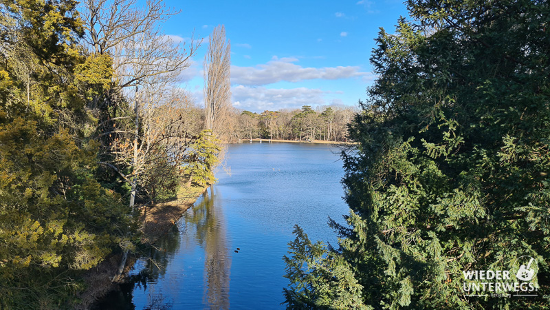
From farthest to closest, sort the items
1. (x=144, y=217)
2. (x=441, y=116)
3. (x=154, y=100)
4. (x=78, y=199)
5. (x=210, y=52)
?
(x=210, y=52) > (x=144, y=217) > (x=154, y=100) > (x=78, y=199) > (x=441, y=116)

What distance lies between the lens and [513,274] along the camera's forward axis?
6457mm

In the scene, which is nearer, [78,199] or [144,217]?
[78,199]

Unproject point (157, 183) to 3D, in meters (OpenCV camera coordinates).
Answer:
(-6.50, 1.58, 17.62)

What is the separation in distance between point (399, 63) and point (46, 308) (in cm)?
1233

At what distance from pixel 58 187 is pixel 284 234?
12657 mm

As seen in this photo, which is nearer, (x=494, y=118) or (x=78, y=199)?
(x=494, y=118)

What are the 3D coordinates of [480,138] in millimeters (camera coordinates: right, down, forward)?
(5564, -438, 8617)

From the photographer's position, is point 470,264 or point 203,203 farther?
point 203,203

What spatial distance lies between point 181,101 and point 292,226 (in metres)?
10.4

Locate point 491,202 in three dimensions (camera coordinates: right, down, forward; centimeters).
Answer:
(525, 116, 772)

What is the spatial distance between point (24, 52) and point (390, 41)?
440 inches

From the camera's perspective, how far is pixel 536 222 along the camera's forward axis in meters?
5.98

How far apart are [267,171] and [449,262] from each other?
114ft

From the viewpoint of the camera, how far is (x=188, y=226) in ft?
69.3

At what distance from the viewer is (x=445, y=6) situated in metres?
9.83

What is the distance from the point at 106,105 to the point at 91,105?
1425mm

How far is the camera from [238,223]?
2194 centimetres

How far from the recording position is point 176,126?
65.8ft

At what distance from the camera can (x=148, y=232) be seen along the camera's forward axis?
58.4 ft

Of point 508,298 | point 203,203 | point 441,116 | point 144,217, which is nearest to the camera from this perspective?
point 508,298

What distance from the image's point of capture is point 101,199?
9.61 meters

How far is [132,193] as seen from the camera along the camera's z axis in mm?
13922
